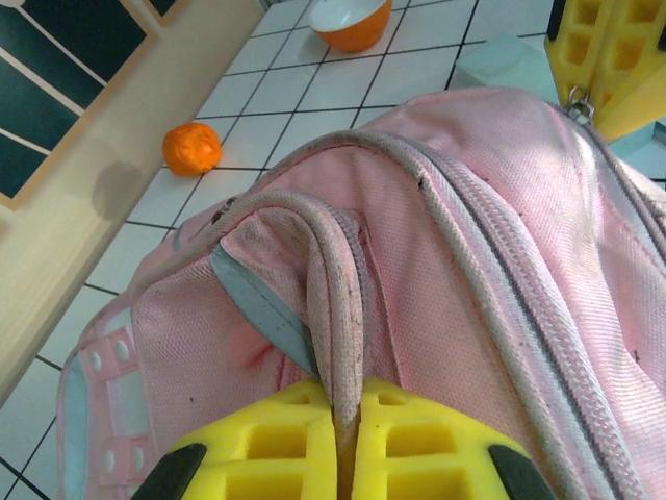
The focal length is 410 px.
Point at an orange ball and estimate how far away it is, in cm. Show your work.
Position in the image: (190, 146)
Edges: (165, 158), (219, 140)
Size in pixels = √((219 − 165)² + (158 − 140)²) = 57 px
Actual size ≈ 7.4 cm
Distance from the camera = focal length × actual size / size in pixels = 410 × 7.4 / 57 = 53.2 cm
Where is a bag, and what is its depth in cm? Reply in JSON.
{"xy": [461, 250], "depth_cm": 9.0}
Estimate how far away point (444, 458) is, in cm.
6.1
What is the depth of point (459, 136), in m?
0.116
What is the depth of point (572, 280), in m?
0.096
